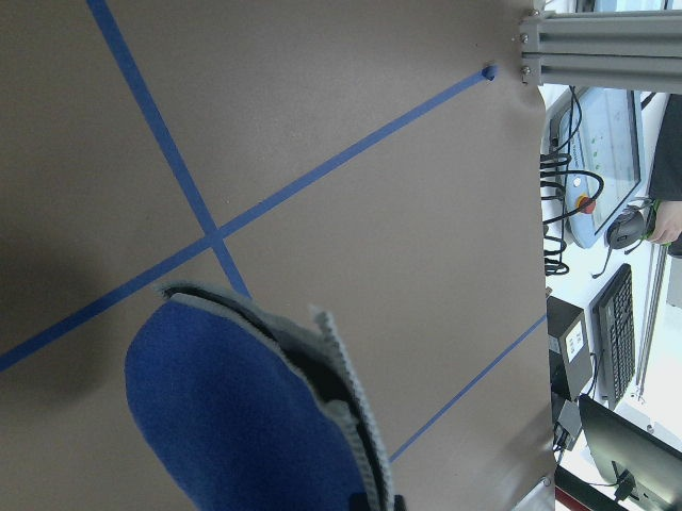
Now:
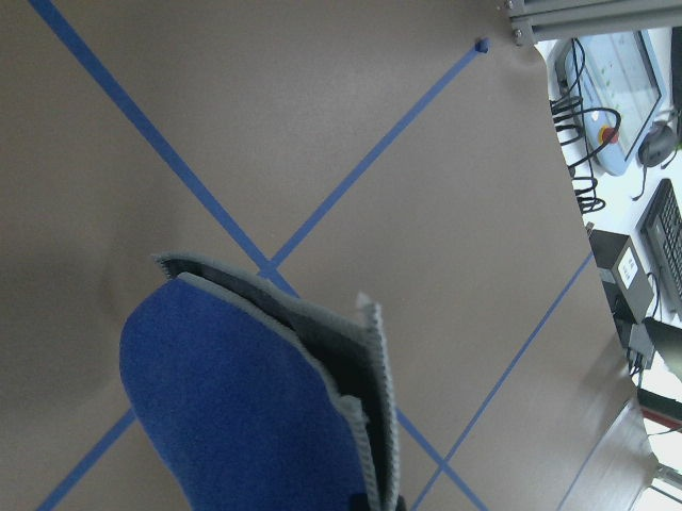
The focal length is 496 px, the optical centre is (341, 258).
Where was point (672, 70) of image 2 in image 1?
[655, 158]
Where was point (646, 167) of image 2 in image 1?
[611, 248]
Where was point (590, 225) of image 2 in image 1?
[549, 290]
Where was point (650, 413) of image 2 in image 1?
[564, 494]
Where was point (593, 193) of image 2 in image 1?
[559, 257]
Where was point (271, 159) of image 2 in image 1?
[246, 118]
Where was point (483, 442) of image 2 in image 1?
[397, 483]
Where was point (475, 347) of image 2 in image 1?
[413, 381]
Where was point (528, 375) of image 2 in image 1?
[458, 423]
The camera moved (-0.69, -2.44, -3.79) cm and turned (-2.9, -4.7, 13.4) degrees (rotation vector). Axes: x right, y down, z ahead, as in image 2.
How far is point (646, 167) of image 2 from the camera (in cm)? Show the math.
In image 1: (611, 248)
Lens distortion: small
Without the rotation = (611, 248) rotated by (2.9, 4.7, -13.4) degrees = (654, 151)
Shift in y = 151 - 167 = -16 px
Pixels from centre = 151 - 258 = -107 px
Depth = (focal length × move down - pixels from centre × move ahead) / shift = (496 × (-2.44) - (-107) × (-3.79)) / (-16) = (-1210.24 - 405.53) / (-16) = -1615.77 / (-16) = 101.0 cm
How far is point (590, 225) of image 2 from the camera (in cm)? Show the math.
In image 1: (549, 290)
Lens distortion: small
Without the rotation = (549, 290) rotated by (2.9, 4.7, -13.4) degrees = (597, 210)
Shift in y = 210 - 225 = -15 px
Pixels from centre = 210 - 258 = -48 px
Depth = (focal length × move down - pixels from centre × move ahead) / shift = (496 × (-2.44) - (-48) × (-3.79)) / (-15) = (-1210.24 - 181.92) / (-15) = -1392.16 / (-15) = 92.8 cm
